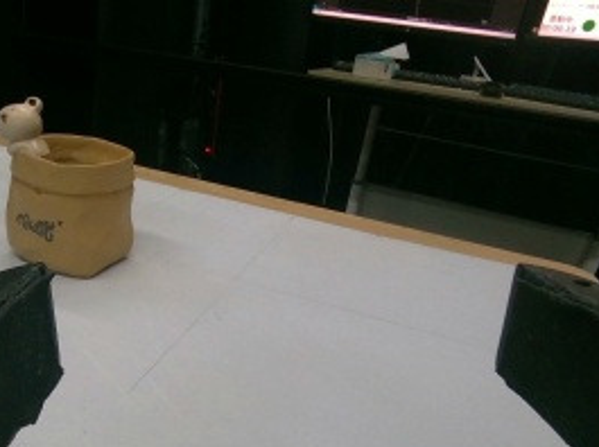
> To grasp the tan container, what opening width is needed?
roughly 78 millimeters
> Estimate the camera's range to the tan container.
roughly 294 millimeters
